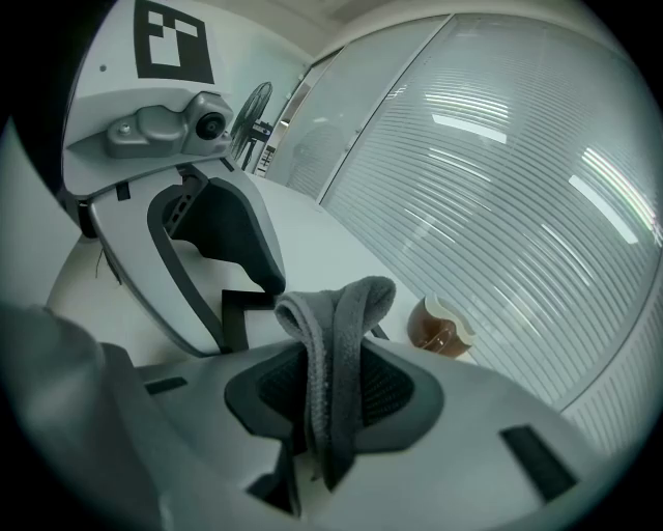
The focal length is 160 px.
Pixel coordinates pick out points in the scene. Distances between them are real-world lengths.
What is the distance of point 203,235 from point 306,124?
1264 mm

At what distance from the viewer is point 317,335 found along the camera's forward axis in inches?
3.00

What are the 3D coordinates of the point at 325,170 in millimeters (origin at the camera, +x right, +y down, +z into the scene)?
(-50, -441, 694)

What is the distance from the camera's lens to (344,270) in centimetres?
27.8

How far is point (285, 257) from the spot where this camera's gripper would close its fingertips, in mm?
135

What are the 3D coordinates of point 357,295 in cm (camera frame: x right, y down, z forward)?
(1.4, 2.1, 9.6)

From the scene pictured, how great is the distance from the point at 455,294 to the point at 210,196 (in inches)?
18.33

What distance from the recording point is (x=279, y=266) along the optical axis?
0.378ft

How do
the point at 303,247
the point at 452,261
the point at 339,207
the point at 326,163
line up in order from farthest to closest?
the point at 326,163 → the point at 339,207 → the point at 452,261 → the point at 303,247

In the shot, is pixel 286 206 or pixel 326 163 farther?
pixel 326 163

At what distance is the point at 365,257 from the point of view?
39.9 centimetres

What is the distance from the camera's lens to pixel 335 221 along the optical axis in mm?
550

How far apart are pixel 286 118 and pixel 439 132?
211.1 cm

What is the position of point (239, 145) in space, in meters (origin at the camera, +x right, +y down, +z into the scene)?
(-0.771, -0.930, 0.966)

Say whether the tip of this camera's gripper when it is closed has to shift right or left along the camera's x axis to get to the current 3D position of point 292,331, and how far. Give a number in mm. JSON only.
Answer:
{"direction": "left", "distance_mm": 21}

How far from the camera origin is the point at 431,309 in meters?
0.184

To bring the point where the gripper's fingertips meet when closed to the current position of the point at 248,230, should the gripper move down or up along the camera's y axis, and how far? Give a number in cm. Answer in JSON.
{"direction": "up", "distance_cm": 7.6}

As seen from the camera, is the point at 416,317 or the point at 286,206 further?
the point at 286,206

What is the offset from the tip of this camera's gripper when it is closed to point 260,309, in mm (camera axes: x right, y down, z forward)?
(-52, -16, 6)

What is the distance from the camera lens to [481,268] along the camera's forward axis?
287 mm

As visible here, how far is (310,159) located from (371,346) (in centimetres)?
98.9

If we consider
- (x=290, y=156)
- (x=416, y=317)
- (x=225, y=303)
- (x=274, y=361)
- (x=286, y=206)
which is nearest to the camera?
(x=274, y=361)

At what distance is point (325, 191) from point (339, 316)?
654 mm

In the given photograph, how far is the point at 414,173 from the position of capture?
40.8 cm

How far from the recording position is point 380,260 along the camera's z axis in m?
0.480

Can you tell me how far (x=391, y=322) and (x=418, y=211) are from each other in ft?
1.088
